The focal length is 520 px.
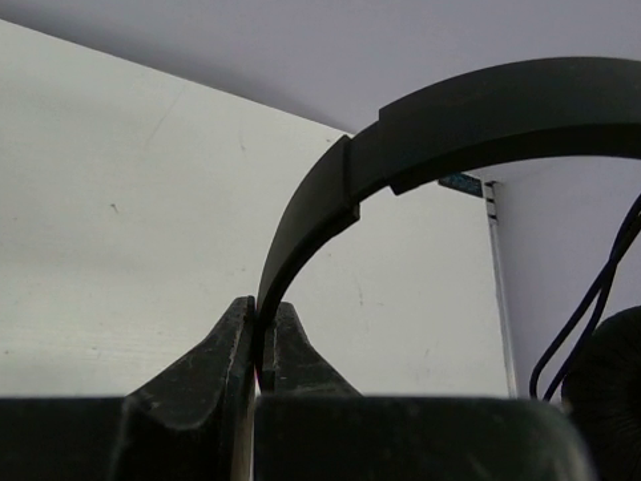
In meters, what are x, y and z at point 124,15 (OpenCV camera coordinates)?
(-0.192, -0.220, 0.501)

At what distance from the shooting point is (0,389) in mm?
408

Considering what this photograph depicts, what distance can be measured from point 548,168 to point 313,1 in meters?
0.536

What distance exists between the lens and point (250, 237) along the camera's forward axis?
0.587 meters

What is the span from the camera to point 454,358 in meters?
0.733

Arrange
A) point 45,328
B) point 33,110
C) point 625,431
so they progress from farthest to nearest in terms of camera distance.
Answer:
point 33,110 → point 45,328 → point 625,431

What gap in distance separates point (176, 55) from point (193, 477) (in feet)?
1.892

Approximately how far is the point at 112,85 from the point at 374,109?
0.324 metres

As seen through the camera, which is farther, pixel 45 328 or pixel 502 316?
pixel 502 316

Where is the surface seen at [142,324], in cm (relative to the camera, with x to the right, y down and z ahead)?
(-17.1, 8.2, 49.1)

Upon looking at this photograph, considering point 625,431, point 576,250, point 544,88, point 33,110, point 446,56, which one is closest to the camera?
point 544,88

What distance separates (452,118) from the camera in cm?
8.8

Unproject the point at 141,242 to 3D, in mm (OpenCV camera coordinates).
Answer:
(-179, 2, 511)

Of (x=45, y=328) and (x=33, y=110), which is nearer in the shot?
(x=45, y=328)

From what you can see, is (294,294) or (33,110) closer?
(33,110)

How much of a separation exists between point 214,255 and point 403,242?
0.288 m

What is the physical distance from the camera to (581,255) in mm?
803

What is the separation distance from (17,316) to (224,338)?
1.317 ft

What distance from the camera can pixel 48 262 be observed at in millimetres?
455

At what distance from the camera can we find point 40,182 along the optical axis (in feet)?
1.535

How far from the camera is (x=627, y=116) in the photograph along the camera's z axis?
3.14 inches

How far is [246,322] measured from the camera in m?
0.123

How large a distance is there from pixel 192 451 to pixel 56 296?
46.2cm
